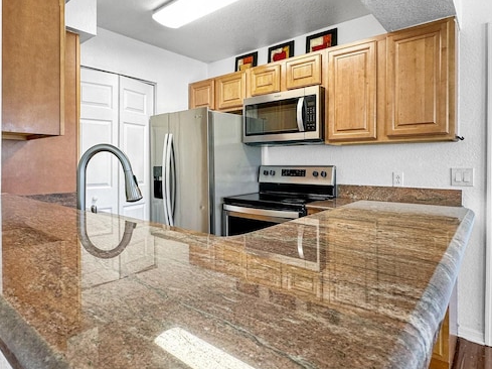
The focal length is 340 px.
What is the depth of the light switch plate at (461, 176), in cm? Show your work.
Edge pixels: (450, 177), (473, 177)
Actual size ≈ 16.2 cm
Apparent size = 473 - 450 = 23 px
Distance from the camera = focal length × actual size / apparent size = 340 × 16.2 / 23 = 239.5 cm
